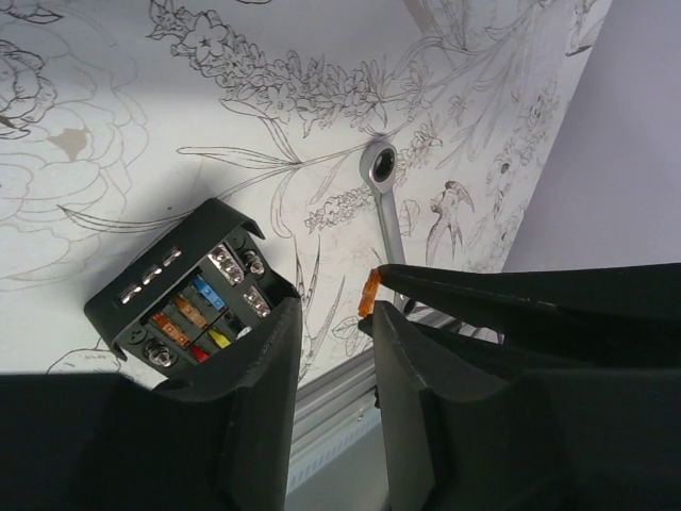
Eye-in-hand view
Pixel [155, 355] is 0.020 m above the table.
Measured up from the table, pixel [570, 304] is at 0.173 m.
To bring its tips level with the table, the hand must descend 0.108 m.
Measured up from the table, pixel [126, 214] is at 0.000 m.
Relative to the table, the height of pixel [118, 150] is 0.000 m.
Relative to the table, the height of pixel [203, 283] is 0.030 m.
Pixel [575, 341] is 0.179 m above the table.
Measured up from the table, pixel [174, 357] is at 0.022 m.
